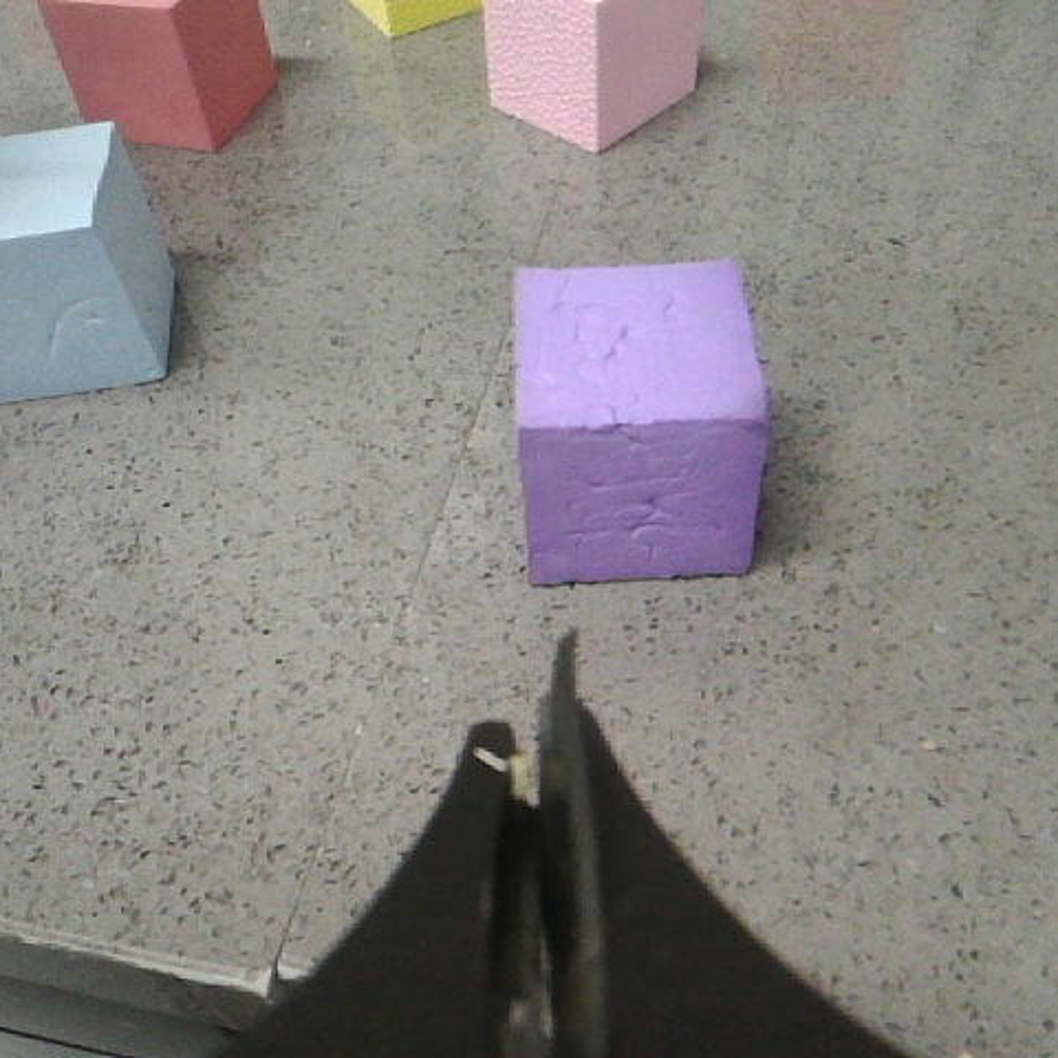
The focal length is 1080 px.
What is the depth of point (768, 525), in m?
0.30
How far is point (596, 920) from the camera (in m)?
0.08
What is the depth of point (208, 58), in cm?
43.5
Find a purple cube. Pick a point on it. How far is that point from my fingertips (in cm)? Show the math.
Where the fingertips would meet: pixel (543, 801), depth ~ 11.7 cm
Purple cube: pixel (642, 391), depth ~ 25.2 cm
Forward = object depth - fingertip depth = 25.2 - 11.7 = 13.5 cm
Right of the fingertips ~ 2.7 cm
Down from the fingertips ~ -5.8 cm
Total distance = sqrt(forward**2 + right**2 + down**2) = sqrt(13.5**2 + 2.7**2 + (-5.8)**2) = 14.9 cm
